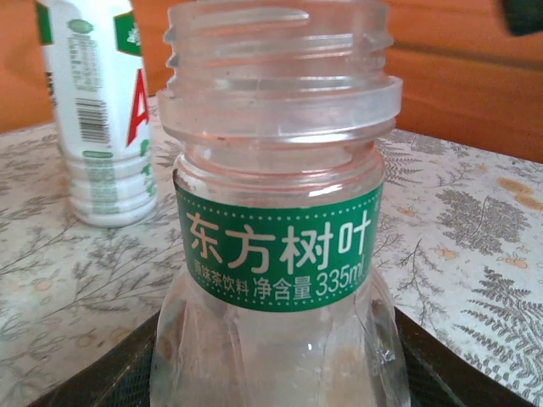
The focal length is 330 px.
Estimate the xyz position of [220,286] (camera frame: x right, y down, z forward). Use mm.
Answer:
(-11, 18, 72)

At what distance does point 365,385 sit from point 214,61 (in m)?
0.074

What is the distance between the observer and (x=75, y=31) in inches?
7.26

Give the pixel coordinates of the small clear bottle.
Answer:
(276,254)

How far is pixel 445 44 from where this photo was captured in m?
0.512

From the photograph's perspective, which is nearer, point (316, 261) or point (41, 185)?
point (316, 261)

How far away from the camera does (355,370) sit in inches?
2.83

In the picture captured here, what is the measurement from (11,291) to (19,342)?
0.134ft

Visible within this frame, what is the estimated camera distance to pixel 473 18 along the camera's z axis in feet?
1.590

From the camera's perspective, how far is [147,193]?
25.9 cm

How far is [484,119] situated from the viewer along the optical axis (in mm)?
533

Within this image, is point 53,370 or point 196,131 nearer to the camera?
point 196,131

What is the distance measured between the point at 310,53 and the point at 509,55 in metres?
0.579

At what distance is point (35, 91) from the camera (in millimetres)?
440

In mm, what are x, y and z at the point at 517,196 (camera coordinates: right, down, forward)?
(286, -7, 382)

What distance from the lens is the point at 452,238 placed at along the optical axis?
0.965ft

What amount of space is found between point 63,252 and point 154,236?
62 millimetres

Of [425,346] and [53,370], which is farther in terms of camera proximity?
[53,370]
